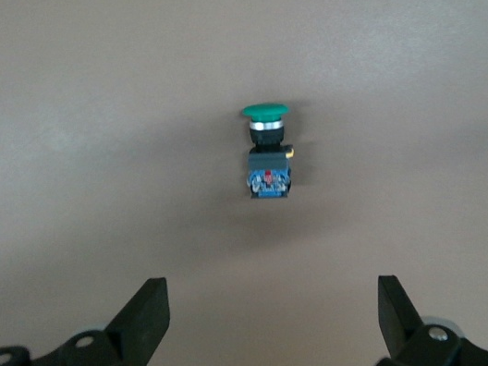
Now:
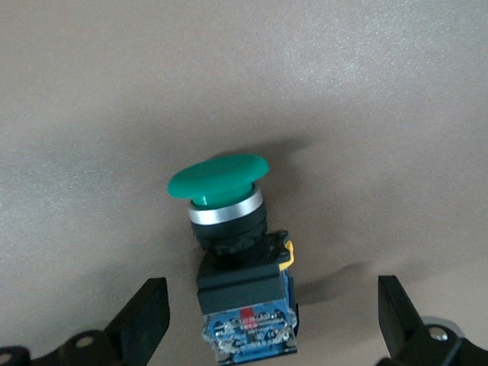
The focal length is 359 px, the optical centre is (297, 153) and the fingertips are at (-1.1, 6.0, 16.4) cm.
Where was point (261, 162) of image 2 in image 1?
[286, 107]
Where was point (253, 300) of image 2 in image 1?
[271, 167]
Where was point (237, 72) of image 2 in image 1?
[280, 64]
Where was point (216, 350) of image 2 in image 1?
[251, 190]
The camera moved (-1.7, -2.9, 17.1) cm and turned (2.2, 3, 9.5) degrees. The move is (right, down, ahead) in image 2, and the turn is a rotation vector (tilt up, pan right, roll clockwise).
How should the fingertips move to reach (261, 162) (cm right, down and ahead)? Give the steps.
Same point in image 1: (286, 107)
Lens distortion: small
Corrected for the turn = (286, 107) rotated by (-2.2, -3, -9.5) degrees = (261, 125)
Disparity in y = 125 - 162 = -37 px
Pixels from centre = 125 - 153 = -28 px
Depth = (focal length * move down - pixels from centre * move ahead) / disparity = (359 * (-2.9) - (-28) * 17.1) / (-37) = (-1041.1 - (-478.8)) / (-37) = -562.3 / (-37) = 15.2 cm
Right of the camera = (x - centre x) * depth / focal length = (261 - 297) * 15.2 / 359 = -1.5 cm
Down from the camera = (y - centre y) * depth / focal length = (162 - 153) * 15.2 / 359 = 0.4 cm
From the fingertips = (right, down, depth) - fingertips = (-1.5, 0.4, 15.2) - (-1.1, 6.0, 16.4) = (-0.4, -5.6, -1.2) cm
Between the fingers? no
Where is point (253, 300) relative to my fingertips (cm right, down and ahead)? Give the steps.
Same point in image 1: (271, 167)
Lens distortion: small
Corrected for the turn = (271, 167) rotated by (-2.2, -3, -9.5) degrees = (256, 187)
Disparity in y = 187 - 300 = -113 px
Pixels from centre = 187 - 153 = 34 px
Depth = (focal length * move down - pixels from centre * move ahead) / disparity = (359 * (-2.9) - 34 * 17.1) / (-113) = (-1041.1 - 581.4) / (-113) = -1622.5 / (-113) = 14.4 cm
Right of the camera = (x - centre x) * depth / focal length = (253 - 297) * 14.4 / 359 = -1.8 cm
Down from the camera = (y - centre y) * depth / focal length = (300 - 153) * 14.4 / 359 = 5.9 cm
From the fingertips = (right, down, depth) - fingertips = (-1.8, 5.9, 14.4) - (-1.1, 6.0, 16.4) = (-0.7, -0.1, -2.0) cm
Between the fingers? yes
